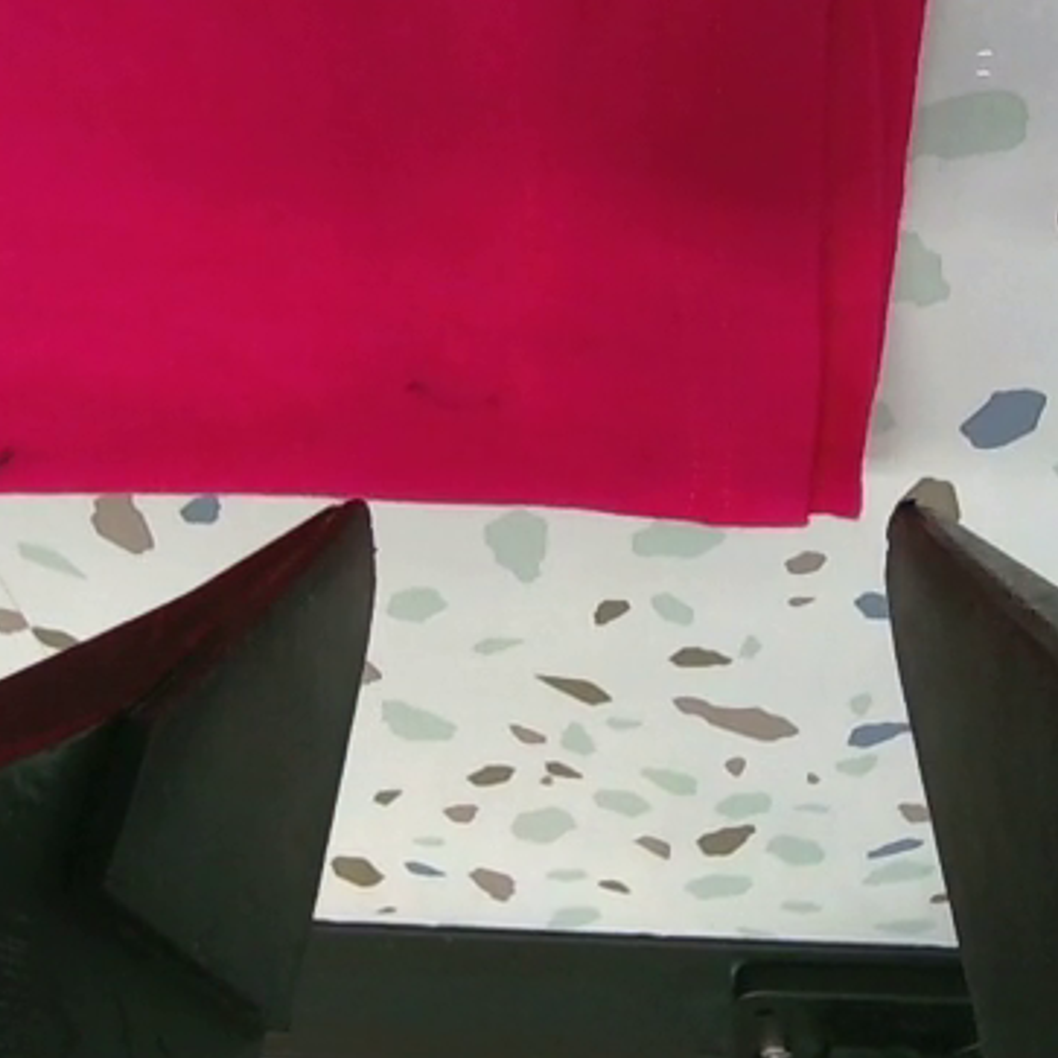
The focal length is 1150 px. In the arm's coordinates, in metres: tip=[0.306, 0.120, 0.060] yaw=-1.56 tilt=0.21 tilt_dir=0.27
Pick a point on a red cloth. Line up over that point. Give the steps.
Red cloth: at (365, 85)
Where the gripper would land: (647, 309)
Gap right in the picture ≈ -0.041 m
Gap up in the picture ≈ 0.038 m
Picture right, in the arm's axes = (cos(yaw), sin(yaw)) = (cos(-1.56), sin(-1.56)) = (0.011, -1.000)
Picture up, in the arm's axes = (-sin(yaw), cos(yaw)) = (1.000, 0.011)
Move = gap right × picture right + gap up × picture up = -0.041 × (0.011, -1.000) + 0.038 × (1.000, 0.011) = (0.038, 0.041) m
Goal = tip + move = (0.306, 0.120) + (0.038, 0.041) = (0.344, 0.161) m
Distance to move = √(0.038² + 0.041²) = 0.056 m
Lined up before the move (within 0.02 m)? 0.056 ≥ 0.02, so no
